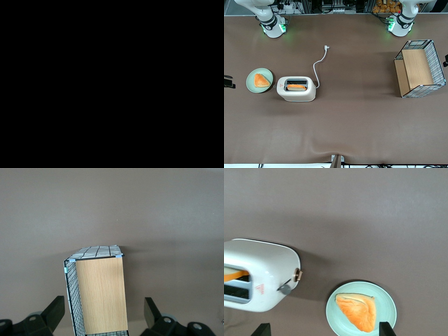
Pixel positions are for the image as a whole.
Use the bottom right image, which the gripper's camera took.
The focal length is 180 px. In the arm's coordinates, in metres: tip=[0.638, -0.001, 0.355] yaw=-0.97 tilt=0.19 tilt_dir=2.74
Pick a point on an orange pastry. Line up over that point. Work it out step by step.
Orange pastry: at (357, 310)
Going straight down, the gripper lands at: (356, 247)
Gap right in the image ≈ 0.009 m
Gap up in the image ≈ -0.162 m
Image right, in the arm's axes = (cos(yaw), sin(yaw)) = (cos(-0.97), sin(-0.97)) = (0.565, -0.825)
Image up, in the arm's axes = (-sin(yaw), cos(yaw)) = (0.825, 0.565)
Move = gap right * image right + gap up * image up = 0.009 * (0.565, -0.825) + (-0.162) * (0.825, 0.565) = (-0.129, -0.099) m
Goal = tip + move = (0.638, -0.001) + (-0.129, -0.099) = (0.509, -0.100) m
Distance to move = sqrt((-0.129)^2 + (-0.099)^2) = 0.163 m
Lined up before moving (within 0.02 m)? 0.163 >= 0.02, so no
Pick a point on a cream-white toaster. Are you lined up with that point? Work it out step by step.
Cream-white toaster: at (267, 268)
Going straight down, the gripper lands at: (356, 247)
Gap right in the image ≈ -0.175 m
Gap up in the image ≈ -0.020 m
Image right, in the arm's axes = (cos(yaw), sin(yaw)) = (cos(-0.97), sin(-0.97)) = (0.565, -0.825)
Image up, in the arm's axes = (-sin(yaw), cos(yaw)) = (0.825, 0.565)
Move = gap right * image right + gap up * image up = -0.175 * (0.565, -0.825) + (-0.020) * (0.825, 0.565) = (-0.115, 0.133) m
Goal = tip + move = (0.638, -0.001) + (-0.115, 0.133) = (0.523, 0.132) m
Distance to move = sqrt((-0.115)^2 + 0.133^2) = 0.176 m
Lined up (within 0.02 m)? 0.176 >= 0.02, so no
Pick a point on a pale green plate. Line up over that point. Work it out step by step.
Pale green plate: at (337, 322)
Going straight down, the gripper lands at: (356, 247)
Gap right in the image ≈ -0.054 m
Gap up in the image ≈ -0.230 m
Image right, in the arm's axes = (cos(yaw), sin(yaw)) = (cos(-0.97), sin(-0.97)) = (0.565, -0.825)
Image up, in the arm's axes = (-sin(yaw), cos(yaw)) = (0.825, 0.565)
Move = gap right * image right + gap up * image up = -0.054 * (0.565, -0.825) + (-0.230) * (0.825, 0.565) = (-0.220, -0.085) m
Goal = tip + move = (0.638, -0.001) + (-0.220, -0.085) = (0.418, -0.086) m
Distance to move = sqrt((-0.220)^2 + (-0.085)^2) = 0.236 m
Lined up before moving (within 0.02 m)? 0.236 >= 0.02, so no
